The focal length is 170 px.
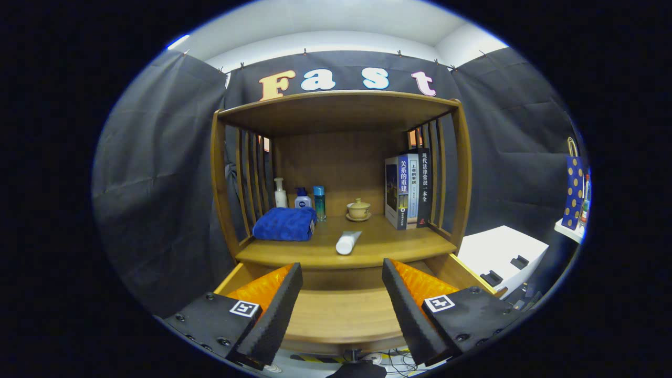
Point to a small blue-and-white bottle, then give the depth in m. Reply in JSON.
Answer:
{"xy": [302, 199], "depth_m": 0.620}

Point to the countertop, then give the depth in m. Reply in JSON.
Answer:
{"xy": [378, 244], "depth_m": 0.413}

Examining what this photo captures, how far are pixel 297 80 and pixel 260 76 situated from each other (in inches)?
14.30

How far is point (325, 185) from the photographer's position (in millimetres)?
668

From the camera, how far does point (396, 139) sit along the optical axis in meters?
0.640

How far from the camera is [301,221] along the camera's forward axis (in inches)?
18.70

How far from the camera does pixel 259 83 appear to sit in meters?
0.983

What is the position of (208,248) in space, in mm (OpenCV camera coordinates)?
(-813, 372, 782)

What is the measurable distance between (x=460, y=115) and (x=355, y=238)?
0.440m

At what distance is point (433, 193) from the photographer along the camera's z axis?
18.09 inches

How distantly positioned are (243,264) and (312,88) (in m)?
1.276

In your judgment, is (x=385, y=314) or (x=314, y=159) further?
(x=314, y=159)

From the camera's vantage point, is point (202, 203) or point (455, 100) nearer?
point (455, 100)

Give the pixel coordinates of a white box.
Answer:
(501, 254)

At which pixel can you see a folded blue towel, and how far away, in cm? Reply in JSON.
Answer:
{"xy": [285, 224], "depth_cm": 45.9}

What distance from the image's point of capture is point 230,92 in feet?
3.135

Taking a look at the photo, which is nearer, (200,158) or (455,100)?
(455,100)

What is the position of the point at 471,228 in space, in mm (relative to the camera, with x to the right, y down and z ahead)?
(1030, 289, 1038)

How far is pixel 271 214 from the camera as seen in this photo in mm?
519

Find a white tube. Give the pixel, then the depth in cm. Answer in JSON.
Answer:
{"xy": [348, 242], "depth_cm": 37.3}

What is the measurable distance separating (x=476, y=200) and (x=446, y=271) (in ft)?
3.372

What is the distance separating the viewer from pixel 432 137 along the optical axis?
42.5cm

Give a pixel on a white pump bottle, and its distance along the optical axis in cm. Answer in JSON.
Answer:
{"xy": [280, 193], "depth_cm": 62.3}
